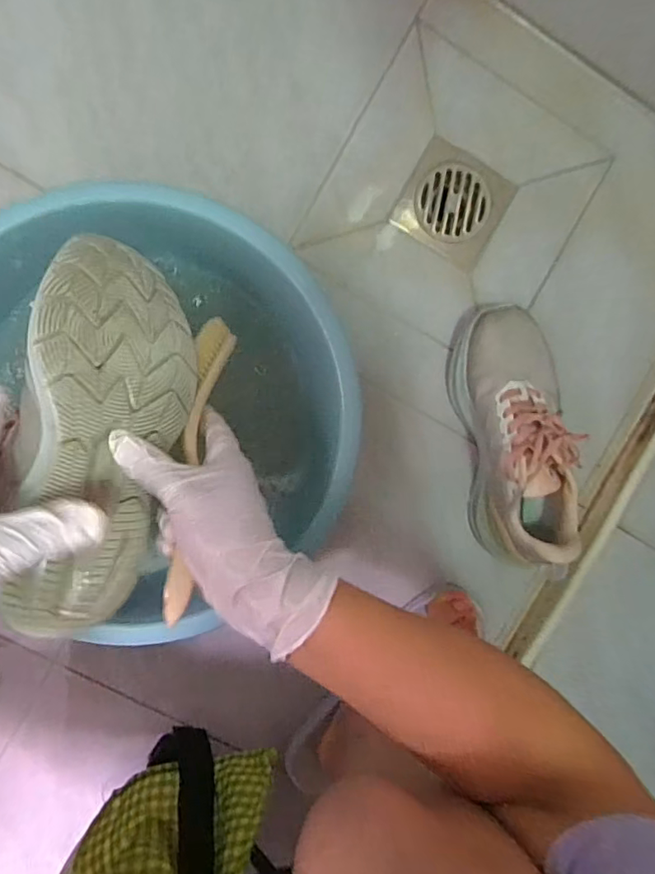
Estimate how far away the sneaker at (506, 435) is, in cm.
52.5
